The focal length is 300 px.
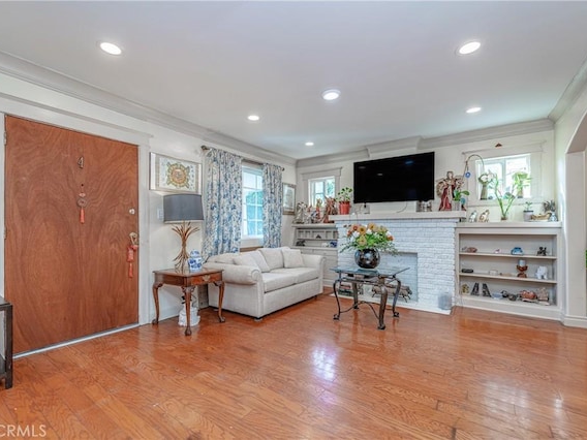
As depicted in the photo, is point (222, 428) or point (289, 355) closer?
point (222, 428)

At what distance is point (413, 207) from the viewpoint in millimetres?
4794

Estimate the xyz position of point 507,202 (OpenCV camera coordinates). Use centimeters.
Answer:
(298, -24, 431)

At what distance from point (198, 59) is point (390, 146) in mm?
3404

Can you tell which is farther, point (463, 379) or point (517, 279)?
point (517, 279)

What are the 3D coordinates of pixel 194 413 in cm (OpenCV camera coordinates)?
(-60, 118, 181)

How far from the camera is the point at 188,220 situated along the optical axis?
3506 mm

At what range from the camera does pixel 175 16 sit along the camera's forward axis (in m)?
1.92

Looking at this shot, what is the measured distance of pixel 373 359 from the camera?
8.47 feet

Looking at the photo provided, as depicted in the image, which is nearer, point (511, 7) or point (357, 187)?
point (511, 7)

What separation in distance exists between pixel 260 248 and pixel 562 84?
4.17 metres

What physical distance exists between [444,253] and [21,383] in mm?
4689

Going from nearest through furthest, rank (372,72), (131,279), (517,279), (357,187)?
(372,72)
(131,279)
(517,279)
(357,187)

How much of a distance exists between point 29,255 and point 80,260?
1.32 ft

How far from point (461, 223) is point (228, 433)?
13.1 feet

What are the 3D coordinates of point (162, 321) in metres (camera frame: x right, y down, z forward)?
(-1.57, 1.22, 3.55)

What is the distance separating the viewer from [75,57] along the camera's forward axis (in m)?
2.36

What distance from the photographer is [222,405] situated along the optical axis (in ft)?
6.22

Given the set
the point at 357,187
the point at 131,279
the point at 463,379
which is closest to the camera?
the point at 463,379

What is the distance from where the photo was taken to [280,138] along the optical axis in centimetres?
468

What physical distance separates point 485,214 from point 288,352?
3487 mm

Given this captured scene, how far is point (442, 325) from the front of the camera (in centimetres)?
350

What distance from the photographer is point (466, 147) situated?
4592 millimetres
